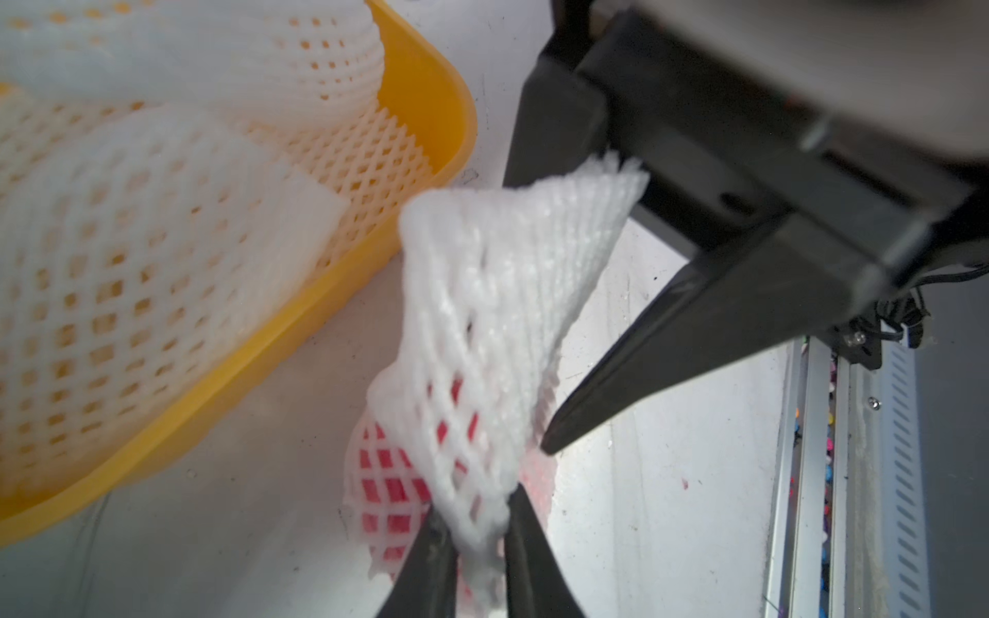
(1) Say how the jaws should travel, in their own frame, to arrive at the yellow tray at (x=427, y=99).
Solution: Left: 0.032 meters / up: 0.096 meters / forward: 0.156 meters
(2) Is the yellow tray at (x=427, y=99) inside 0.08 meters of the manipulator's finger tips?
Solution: No
